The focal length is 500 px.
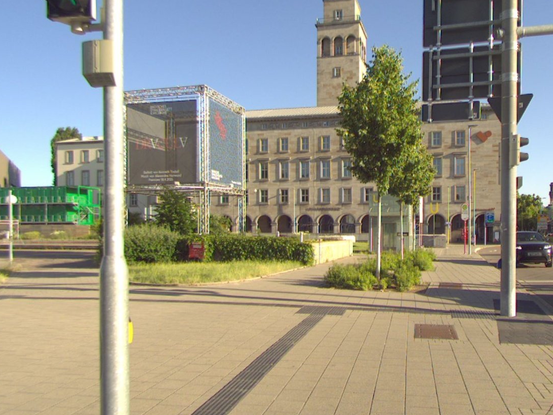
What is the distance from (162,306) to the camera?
10.0m

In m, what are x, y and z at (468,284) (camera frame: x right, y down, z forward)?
(5.44, 2.08, 13.67)

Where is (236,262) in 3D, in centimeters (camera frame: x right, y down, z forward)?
(-134, 183, 1763)

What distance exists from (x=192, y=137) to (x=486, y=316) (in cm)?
2085

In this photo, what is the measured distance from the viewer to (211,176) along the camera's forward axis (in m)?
27.3

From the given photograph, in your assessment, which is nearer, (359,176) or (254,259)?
(359,176)

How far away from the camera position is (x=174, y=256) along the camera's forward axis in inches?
882

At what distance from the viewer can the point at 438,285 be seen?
13239mm

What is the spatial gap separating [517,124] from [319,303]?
200 inches

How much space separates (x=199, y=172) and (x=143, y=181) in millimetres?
3341

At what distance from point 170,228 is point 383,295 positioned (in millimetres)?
18380

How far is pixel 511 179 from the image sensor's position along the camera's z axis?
891 cm

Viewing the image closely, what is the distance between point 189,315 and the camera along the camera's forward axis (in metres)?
8.91

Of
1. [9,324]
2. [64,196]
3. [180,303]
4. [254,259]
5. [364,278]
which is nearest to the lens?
[9,324]

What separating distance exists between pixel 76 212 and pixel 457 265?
7185 centimetres

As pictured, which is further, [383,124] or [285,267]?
[285,267]

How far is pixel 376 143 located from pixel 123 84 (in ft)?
36.6

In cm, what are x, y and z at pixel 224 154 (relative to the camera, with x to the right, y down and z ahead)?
(-283, -283, 2877)

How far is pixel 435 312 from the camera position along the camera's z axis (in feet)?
29.6

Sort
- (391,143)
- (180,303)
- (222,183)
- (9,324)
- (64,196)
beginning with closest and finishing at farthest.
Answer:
(9,324)
(180,303)
(391,143)
(222,183)
(64,196)

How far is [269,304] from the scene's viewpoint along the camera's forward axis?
10.1 meters

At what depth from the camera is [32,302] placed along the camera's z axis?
11032 mm
